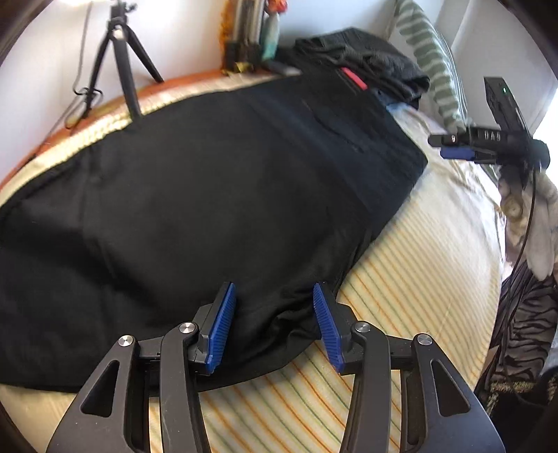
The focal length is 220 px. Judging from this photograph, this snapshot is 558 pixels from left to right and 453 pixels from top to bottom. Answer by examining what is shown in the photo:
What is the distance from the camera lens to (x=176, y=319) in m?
0.103

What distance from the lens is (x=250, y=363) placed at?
0.097 m

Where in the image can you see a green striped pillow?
(428, 59)

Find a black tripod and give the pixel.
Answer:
(122, 62)

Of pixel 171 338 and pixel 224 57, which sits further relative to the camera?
pixel 224 57

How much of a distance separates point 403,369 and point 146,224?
158 millimetres

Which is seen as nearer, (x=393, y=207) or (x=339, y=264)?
(x=339, y=264)

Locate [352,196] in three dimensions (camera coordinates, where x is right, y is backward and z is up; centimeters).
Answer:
(6.7, -17.4, 3.0)

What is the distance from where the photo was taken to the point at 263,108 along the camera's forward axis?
220 mm

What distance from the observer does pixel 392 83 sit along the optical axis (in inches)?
10.00

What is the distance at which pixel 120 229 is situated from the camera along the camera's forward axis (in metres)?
0.114

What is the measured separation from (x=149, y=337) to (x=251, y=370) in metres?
0.060

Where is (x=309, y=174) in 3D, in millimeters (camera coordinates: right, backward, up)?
(29, -177, 48)

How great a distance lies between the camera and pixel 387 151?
0.753ft

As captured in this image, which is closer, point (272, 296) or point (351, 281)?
point (272, 296)

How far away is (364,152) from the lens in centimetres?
21.7

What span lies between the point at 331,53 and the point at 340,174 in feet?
0.880

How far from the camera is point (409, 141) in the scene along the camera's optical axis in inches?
9.75

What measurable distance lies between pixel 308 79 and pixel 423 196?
0.236 meters

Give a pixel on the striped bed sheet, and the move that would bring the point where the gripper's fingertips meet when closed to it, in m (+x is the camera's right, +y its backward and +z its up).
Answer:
(412, 265), offset (0.122, -0.030, 0.003)
